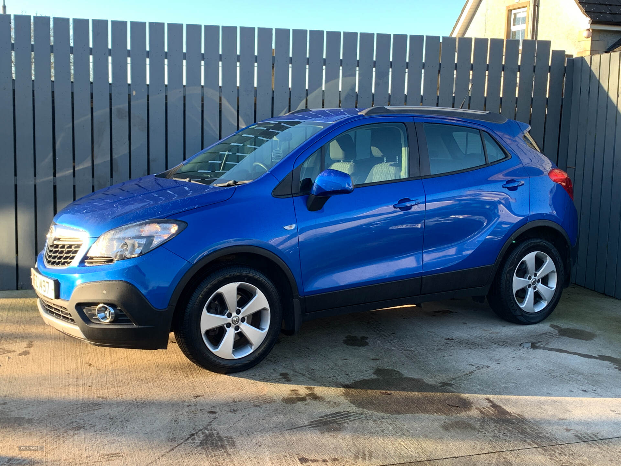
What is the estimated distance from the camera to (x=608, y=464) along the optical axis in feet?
10.9

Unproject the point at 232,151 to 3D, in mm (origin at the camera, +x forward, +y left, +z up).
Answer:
(5227, 637, 661)

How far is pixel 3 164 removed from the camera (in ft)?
21.8

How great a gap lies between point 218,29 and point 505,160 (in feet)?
11.3

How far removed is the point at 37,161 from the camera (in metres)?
6.72

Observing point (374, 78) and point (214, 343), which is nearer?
point (214, 343)

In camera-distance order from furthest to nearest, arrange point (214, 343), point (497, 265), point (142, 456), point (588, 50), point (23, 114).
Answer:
point (588, 50), point (23, 114), point (497, 265), point (214, 343), point (142, 456)

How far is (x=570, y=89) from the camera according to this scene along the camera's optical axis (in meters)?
7.86

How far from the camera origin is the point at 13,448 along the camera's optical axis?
3371 mm

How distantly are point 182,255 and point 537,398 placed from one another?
2455mm

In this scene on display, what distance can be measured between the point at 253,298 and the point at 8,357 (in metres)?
1.93

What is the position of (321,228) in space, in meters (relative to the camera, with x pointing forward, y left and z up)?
(4.54, -0.08, 0.03)

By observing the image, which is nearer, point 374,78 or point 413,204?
point 413,204

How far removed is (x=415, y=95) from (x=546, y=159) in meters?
2.25

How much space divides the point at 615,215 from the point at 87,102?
18.9 ft

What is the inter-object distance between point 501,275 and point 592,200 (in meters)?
2.47

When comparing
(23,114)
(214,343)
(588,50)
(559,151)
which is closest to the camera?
(214,343)

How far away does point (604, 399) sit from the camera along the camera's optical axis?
4.16 m

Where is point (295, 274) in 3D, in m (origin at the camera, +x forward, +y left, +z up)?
(4.50, 0.11, -0.29)

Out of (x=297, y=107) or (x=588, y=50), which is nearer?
(x=297, y=107)

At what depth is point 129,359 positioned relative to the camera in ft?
15.6

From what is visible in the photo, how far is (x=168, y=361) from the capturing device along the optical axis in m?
4.72

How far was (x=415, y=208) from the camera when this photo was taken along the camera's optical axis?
4.91 m
